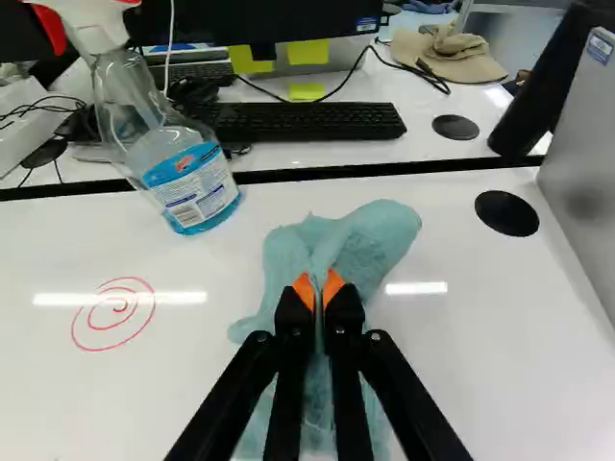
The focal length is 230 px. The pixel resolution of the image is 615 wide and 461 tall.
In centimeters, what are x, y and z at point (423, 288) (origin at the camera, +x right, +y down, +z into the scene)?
(12.7, 5.8, 26.9)

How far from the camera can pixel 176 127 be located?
0.766 feet

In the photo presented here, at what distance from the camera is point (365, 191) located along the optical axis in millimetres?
363

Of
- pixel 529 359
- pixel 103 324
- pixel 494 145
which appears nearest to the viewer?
pixel 529 359

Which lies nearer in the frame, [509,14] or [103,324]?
[103,324]

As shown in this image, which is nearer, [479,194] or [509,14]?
[479,194]

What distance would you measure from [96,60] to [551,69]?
0.514 meters

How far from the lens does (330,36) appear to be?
36.2 cm

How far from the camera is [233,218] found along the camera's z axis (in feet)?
1.118

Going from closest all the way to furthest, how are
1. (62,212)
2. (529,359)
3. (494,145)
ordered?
(529,359)
(62,212)
(494,145)

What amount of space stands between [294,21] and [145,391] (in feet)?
1.665

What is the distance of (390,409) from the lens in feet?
0.344

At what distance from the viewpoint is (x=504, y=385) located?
0.698 ft

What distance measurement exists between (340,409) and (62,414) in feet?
0.958

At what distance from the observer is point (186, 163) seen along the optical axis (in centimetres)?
25.2

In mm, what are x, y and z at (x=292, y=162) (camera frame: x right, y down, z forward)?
(-40, -134, 401)

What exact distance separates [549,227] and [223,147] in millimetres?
523

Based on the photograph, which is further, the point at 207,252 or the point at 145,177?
the point at 207,252

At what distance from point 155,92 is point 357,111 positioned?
345 mm

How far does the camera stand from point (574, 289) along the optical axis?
10.40 inches

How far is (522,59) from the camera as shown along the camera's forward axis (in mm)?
1763

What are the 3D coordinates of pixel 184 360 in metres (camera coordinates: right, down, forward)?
(-0.136, 0.125, 0.235)
